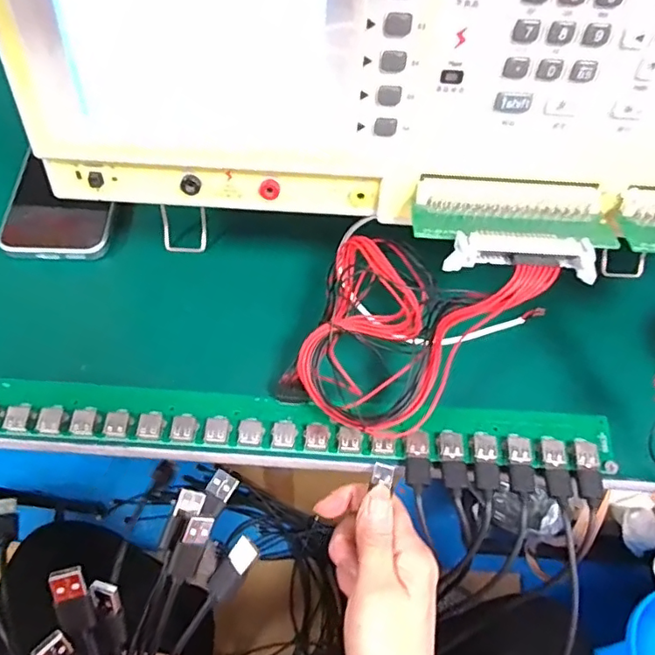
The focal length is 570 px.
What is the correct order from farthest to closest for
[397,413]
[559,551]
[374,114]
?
[559,551], [397,413], [374,114]

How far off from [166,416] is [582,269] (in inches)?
9.51

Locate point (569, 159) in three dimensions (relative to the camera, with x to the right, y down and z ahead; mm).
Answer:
(120, -83, 290)

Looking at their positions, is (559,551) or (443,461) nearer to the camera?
(443,461)

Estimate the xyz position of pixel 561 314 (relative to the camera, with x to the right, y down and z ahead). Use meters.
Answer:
(0.162, -0.008, 0.399)

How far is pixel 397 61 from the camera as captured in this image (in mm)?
261

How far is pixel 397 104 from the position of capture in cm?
27.4

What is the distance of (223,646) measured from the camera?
949mm

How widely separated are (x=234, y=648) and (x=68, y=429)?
0.784 m

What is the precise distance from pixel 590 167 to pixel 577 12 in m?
0.075

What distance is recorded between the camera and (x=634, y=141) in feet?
0.926

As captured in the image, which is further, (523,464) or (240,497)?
(240,497)

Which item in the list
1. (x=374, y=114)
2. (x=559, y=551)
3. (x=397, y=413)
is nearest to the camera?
(x=374, y=114)

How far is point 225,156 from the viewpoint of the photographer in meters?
0.303

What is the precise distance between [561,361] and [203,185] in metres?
0.258

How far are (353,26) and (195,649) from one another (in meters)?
0.935

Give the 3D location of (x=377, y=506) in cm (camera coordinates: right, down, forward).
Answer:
(2.8, 10.3, 31.9)

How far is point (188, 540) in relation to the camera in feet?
0.810

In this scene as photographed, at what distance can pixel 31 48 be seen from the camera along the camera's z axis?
261mm

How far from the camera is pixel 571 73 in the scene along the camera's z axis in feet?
0.858

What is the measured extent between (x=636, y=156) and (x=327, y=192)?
0.508ft

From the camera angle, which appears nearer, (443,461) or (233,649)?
(443,461)

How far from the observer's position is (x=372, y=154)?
29.4 cm
